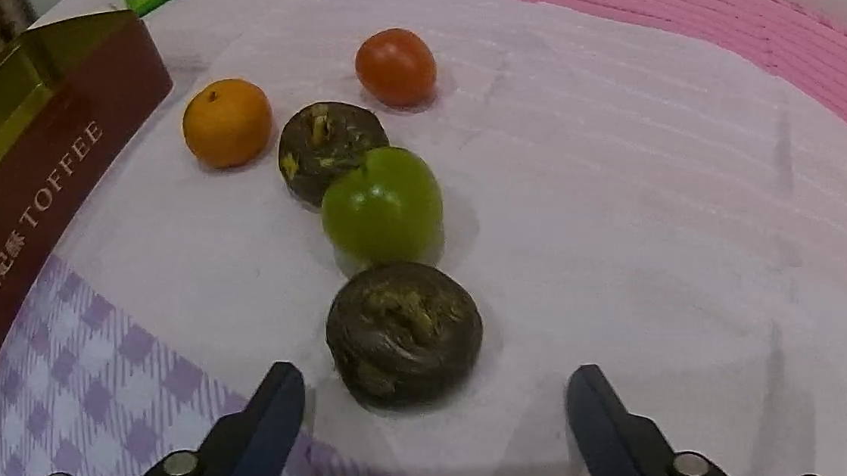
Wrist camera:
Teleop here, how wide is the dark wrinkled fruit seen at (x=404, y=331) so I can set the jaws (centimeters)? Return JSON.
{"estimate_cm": 4.0}
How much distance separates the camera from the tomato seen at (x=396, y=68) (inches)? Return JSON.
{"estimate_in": 7.0}
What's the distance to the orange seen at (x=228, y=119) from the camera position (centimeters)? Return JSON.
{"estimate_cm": 16.3}
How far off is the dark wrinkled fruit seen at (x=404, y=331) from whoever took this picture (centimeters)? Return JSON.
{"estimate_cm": 11.2}
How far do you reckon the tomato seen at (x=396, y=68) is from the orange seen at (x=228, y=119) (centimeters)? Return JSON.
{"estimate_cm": 7.0}
